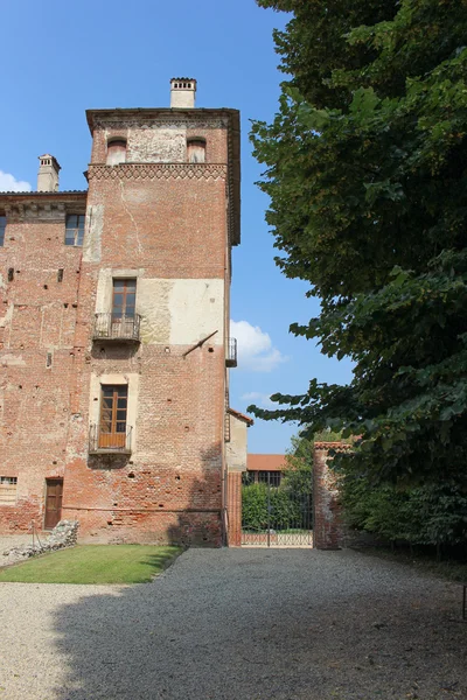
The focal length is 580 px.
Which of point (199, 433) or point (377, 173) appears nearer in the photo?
point (377, 173)

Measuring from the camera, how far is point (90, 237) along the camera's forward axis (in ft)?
68.6

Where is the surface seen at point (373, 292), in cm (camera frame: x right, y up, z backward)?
(137, 57, -566)

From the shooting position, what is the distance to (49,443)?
20703mm

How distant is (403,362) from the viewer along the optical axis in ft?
19.5

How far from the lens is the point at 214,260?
806 inches

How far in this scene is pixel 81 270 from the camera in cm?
2064

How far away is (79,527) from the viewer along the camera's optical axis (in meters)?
18.5

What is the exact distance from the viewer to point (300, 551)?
18562mm

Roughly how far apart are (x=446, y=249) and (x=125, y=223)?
16919mm

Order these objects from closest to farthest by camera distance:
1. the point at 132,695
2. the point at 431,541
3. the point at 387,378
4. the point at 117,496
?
the point at 132,695 < the point at 387,378 < the point at 431,541 < the point at 117,496

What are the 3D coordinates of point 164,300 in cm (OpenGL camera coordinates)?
(-243, 174, -2014)

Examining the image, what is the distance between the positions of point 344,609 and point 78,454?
41.2ft

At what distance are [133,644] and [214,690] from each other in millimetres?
1754

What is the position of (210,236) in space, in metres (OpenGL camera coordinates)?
(-0.82, 4.10, -20.70)

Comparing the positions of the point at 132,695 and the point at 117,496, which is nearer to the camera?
the point at 132,695

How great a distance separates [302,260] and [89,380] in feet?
42.9

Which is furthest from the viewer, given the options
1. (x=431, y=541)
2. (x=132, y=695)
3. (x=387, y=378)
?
(x=431, y=541)

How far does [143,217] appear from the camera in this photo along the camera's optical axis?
20922mm

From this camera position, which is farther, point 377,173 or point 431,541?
point 431,541

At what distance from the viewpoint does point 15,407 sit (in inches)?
833

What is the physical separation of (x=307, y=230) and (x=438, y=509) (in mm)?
9527

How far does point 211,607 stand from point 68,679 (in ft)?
12.0
